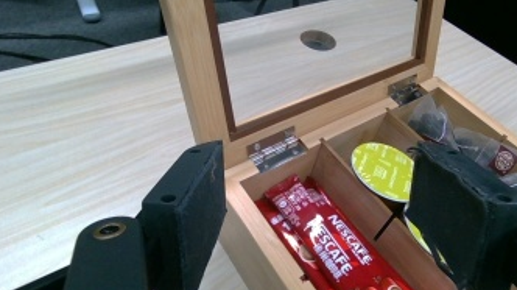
For this image, determine the depth of the silver hinge @ (281, 147).
Approximately 22.7 cm
Can you estimate how wide the silver hinge @ (281, 147) actually is?
Approximately 1.9 cm
